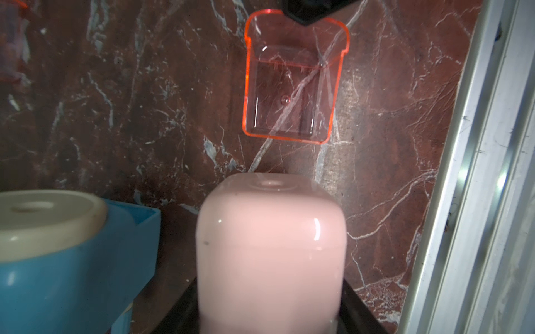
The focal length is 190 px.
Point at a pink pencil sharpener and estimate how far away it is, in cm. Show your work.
Location: (270, 254)
Edges: (196, 253), (345, 253)
Size in the image = 345 - 196 = 149 px
True size: about 5.3 cm
Depth = focal length * true size / size in the image = 190 * 5.3 / 149 = 6.8 cm
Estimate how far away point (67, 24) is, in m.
0.126
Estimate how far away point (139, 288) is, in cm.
12.3
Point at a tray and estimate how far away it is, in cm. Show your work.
Location: (292, 87)
Edges: (245, 70), (339, 81)
Size in the image = sqrt((339 - 245)^2 + (81 - 70)^2) = 95 px
True size: about 6.6 cm
Depth = focal length * true size / size in the image = 190 * 6.6 / 95 = 13.2 cm
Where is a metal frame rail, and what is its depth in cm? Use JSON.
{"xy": [477, 202], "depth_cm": 14.2}
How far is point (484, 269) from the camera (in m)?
0.147
